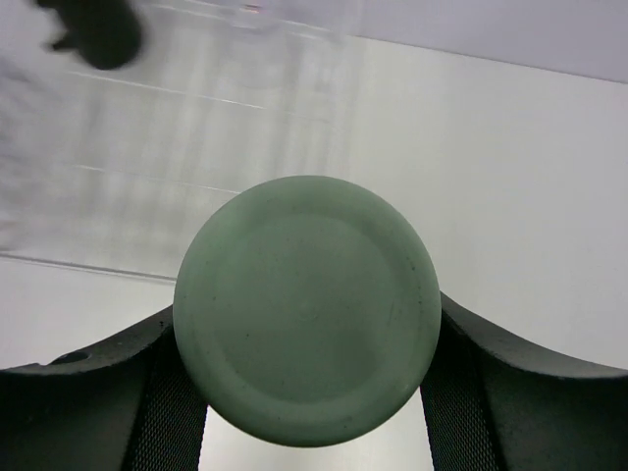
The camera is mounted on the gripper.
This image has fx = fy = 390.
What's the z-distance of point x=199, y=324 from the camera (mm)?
Around 85 millimetres.
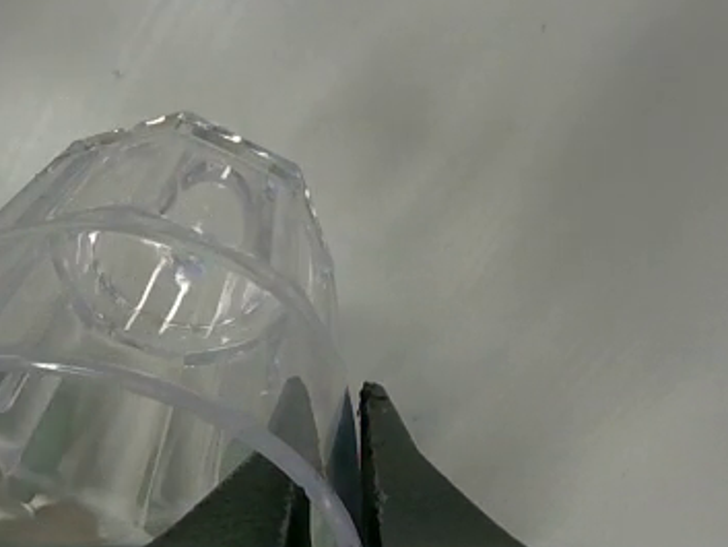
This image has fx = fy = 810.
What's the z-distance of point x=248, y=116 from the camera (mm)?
Around 296 millimetres.
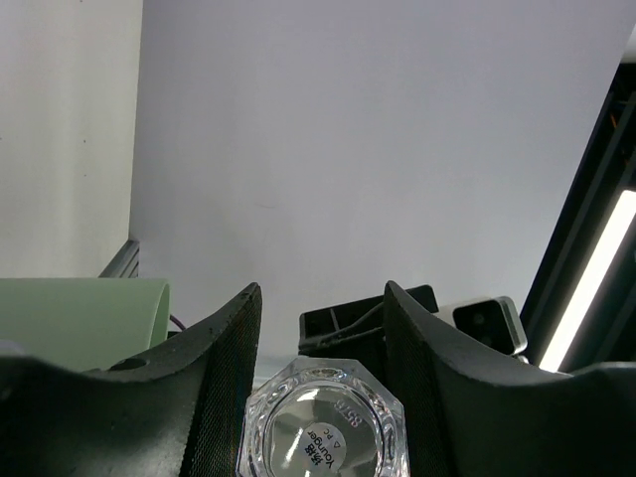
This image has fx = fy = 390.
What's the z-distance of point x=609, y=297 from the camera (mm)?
Around 1903 millimetres.
